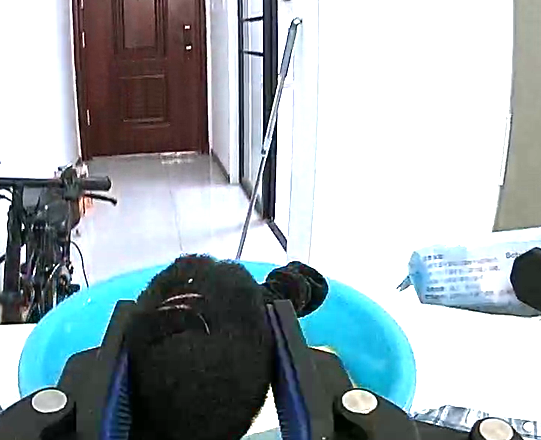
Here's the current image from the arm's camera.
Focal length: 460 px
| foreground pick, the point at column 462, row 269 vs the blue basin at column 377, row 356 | the point at column 462, row 269 |
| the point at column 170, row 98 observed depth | 13ft |
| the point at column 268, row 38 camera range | 8ft |
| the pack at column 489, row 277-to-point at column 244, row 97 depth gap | 10ft |
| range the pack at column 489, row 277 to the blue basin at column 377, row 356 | 1ft |
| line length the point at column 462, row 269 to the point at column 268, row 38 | 8ft |
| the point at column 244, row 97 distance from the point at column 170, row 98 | 4ft |
